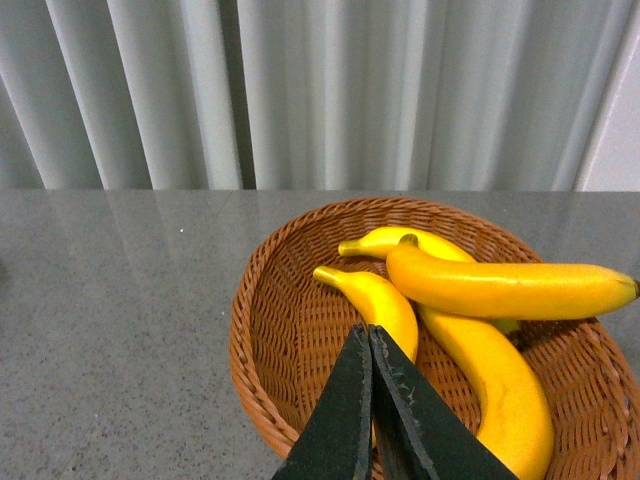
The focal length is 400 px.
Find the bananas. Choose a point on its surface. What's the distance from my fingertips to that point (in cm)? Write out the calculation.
Where the fingertips would meet: at (352, 334), depth ~ 10.0 cm
Bananas: at (501, 291), depth ~ 28.6 cm
Ahead = object depth - fingertip depth = 28.6 - 10.0 = 18.6 cm
Right of the fingertips ~ 12.2 cm
Down from the fingertips ~ 1.1 cm
Straight-line distance = sqrt(ahead**2 + right**2 + down**2) = sqrt(18.6**2 + 12.2**2 + 1.1**2) = 22.3 cm
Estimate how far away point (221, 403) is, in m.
0.300
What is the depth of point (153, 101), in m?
0.596
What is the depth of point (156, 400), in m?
0.302
